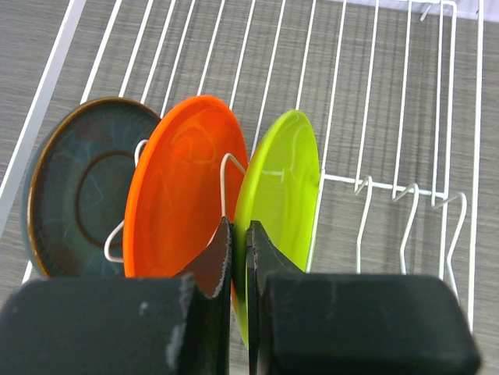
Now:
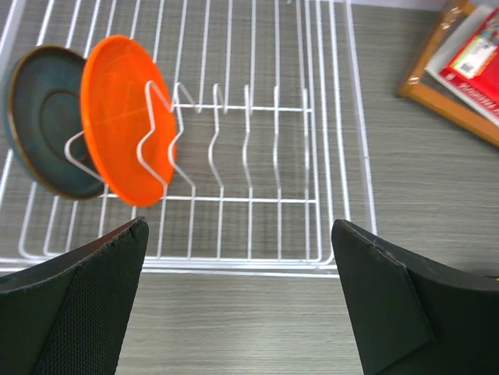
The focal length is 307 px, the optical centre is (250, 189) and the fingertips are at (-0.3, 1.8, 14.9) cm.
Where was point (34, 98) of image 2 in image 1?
[76, 165]
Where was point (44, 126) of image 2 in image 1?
[81, 201]
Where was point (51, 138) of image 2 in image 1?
[86, 215]
